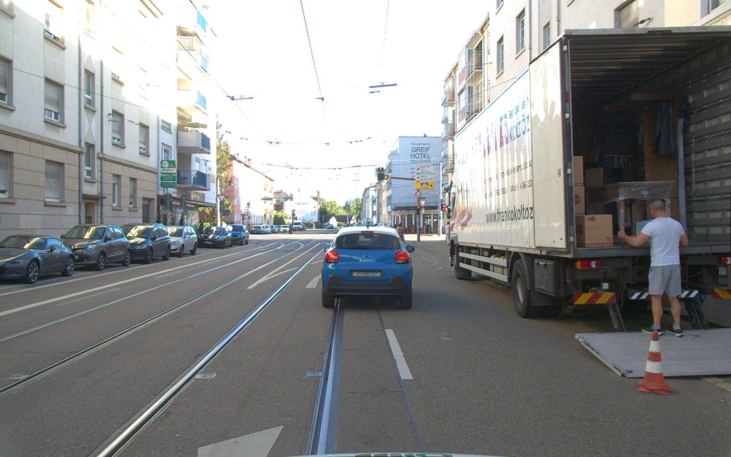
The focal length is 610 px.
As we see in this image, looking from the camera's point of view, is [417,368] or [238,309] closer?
[417,368]

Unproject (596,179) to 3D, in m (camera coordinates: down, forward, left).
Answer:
(-0.77, 10.86, -3.97)

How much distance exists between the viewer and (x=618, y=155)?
1115 cm

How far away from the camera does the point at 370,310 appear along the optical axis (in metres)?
11.2

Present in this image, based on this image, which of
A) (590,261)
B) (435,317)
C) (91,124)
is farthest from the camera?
(91,124)

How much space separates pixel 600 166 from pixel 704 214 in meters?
2.56

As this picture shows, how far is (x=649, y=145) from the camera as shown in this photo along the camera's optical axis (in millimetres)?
10527

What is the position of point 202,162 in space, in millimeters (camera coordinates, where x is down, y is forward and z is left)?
(-5020, 51666, 14225)

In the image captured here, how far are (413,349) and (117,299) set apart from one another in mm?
8015

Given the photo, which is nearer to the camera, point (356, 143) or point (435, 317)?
point (435, 317)

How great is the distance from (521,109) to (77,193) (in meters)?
23.7

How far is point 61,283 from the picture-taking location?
57.5 feet

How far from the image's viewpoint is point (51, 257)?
58.2ft

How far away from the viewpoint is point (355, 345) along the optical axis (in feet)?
26.5

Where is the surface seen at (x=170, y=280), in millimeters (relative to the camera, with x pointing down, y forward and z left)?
(1503, 17260, 5648)

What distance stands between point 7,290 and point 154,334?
29.8 feet

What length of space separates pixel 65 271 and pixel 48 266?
1.26m

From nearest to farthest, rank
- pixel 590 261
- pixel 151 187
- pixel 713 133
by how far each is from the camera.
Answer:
pixel 590 261 → pixel 713 133 → pixel 151 187

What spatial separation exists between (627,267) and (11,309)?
1095cm

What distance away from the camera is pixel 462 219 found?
1653cm

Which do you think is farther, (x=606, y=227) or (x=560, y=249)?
(x=606, y=227)

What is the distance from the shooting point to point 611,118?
11.5 metres

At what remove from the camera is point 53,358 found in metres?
7.31
